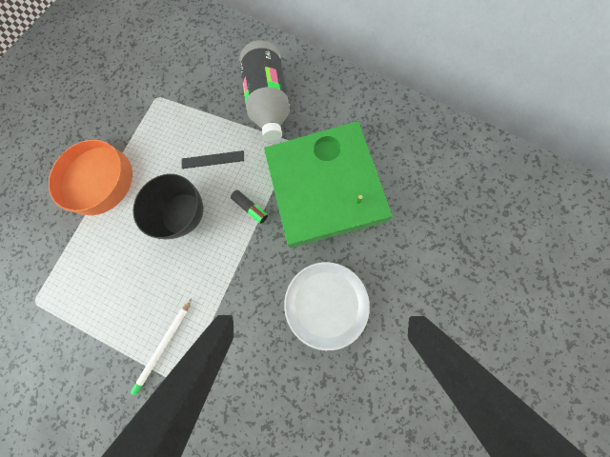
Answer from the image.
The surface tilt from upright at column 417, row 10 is 0 degrees.
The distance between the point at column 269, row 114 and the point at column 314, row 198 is 14.6 centimetres.
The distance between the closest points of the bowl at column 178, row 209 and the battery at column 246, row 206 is 4.2 centimetres.
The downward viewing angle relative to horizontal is 76 degrees.
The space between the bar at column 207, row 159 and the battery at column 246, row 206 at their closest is 5.6 centimetres.
